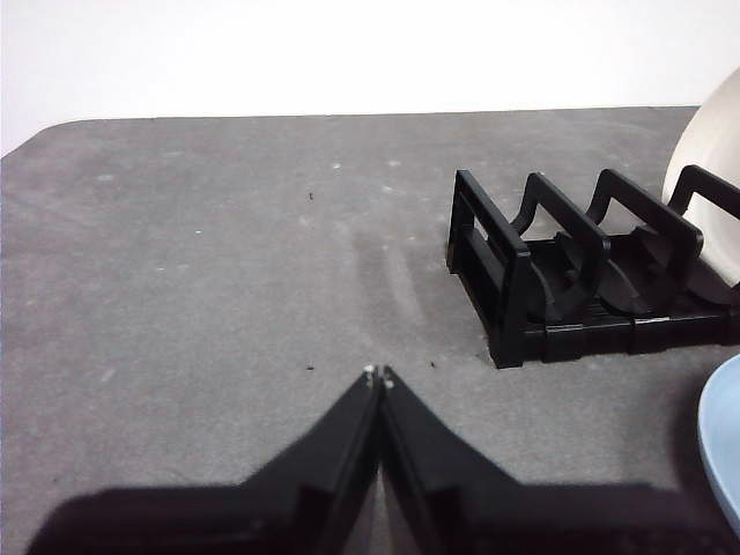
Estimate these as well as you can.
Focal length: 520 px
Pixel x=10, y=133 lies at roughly 71.4 centimetres from the camera.
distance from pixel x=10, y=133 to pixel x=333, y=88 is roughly 44.2 centimetres
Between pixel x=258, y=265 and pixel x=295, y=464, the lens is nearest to pixel x=295, y=464.
